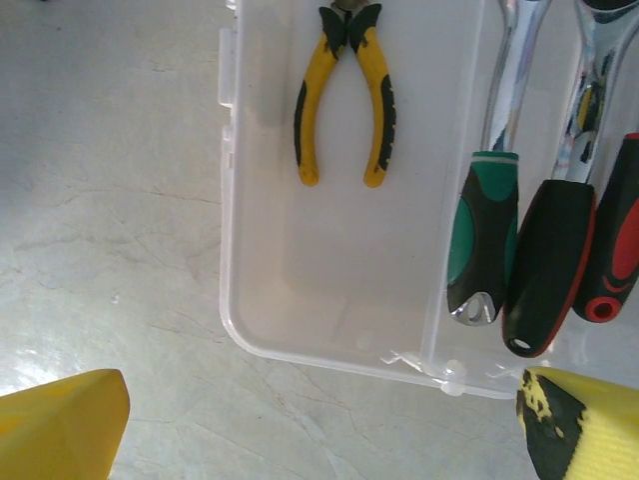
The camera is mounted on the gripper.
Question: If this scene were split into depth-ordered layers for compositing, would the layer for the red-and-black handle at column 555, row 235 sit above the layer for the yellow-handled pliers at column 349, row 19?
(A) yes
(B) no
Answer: A

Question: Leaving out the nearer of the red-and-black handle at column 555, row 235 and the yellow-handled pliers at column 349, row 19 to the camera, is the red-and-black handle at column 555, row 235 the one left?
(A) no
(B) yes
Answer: A

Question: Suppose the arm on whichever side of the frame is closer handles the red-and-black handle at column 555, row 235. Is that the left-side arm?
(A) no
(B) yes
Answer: A

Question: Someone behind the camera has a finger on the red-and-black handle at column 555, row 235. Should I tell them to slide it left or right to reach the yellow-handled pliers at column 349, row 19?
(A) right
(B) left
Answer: B

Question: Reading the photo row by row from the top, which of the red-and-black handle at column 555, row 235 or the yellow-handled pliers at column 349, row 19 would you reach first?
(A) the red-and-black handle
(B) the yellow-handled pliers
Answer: B

